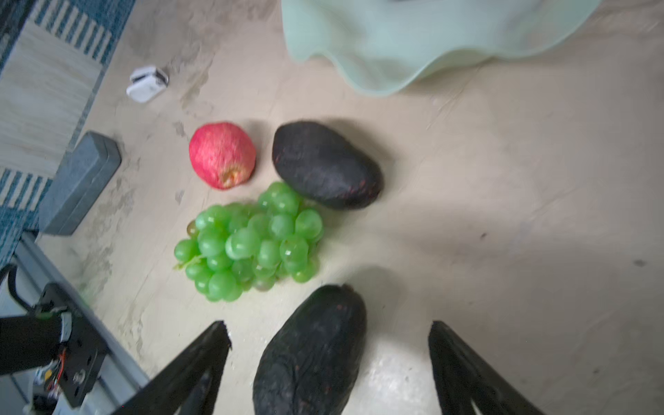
If someone looks at a mirrored copy of this photo, which side, right or left, should they search for the red apple?
a) right
b) left
a
In standard image coordinates, is the x value of the red apple greater than half the image width?
a) yes
b) no
b
